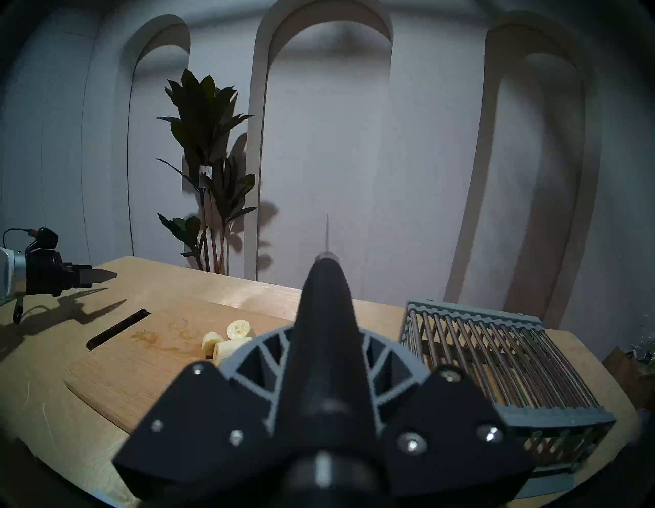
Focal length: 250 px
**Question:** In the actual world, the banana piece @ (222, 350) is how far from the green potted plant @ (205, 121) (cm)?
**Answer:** 137.6 centimeters

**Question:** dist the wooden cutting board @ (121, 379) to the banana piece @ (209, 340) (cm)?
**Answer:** 11.6 centimeters

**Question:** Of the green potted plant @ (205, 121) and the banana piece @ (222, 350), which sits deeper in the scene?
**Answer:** the green potted plant

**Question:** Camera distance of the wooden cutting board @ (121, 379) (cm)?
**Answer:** 25.3 centimeters

